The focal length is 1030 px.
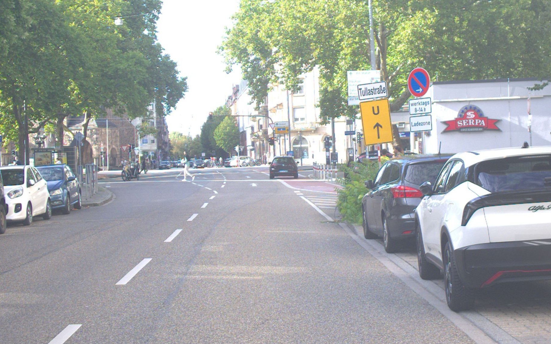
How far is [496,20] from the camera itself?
54002 millimetres

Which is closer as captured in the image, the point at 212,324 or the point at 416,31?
the point at 212,324

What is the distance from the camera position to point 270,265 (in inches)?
582

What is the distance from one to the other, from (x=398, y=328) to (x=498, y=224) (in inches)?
50.8

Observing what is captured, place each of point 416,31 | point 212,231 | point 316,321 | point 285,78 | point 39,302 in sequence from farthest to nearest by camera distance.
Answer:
point 285,78, point 416,31, point 212,231, point 39,302, point 316,321

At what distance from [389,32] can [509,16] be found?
30.2 feet

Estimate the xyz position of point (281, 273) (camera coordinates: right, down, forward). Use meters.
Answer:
(0.09, 1.34, 13.71)

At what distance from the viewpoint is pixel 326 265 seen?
585 inches

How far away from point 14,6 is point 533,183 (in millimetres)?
20374

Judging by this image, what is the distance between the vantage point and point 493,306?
31.6 feet

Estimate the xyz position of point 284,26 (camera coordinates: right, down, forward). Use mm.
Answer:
(465, -7633, 54410)

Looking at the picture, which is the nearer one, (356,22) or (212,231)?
(212,231)

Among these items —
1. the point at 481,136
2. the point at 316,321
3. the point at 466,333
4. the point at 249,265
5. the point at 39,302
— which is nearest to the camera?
the point at 466,333

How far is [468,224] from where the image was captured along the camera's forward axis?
31.4 feet

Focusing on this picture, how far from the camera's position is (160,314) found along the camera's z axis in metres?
10.1

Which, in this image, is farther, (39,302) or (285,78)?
(285,78)

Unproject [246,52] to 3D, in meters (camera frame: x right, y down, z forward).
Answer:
(-1.78, -7.40, 64.11)

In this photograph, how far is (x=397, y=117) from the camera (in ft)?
68.5

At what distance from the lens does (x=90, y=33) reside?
7641 cm

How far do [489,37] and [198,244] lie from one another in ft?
126

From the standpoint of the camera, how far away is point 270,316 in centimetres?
1000

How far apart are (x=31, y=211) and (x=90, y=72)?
51.6m

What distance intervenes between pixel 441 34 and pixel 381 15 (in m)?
3.73
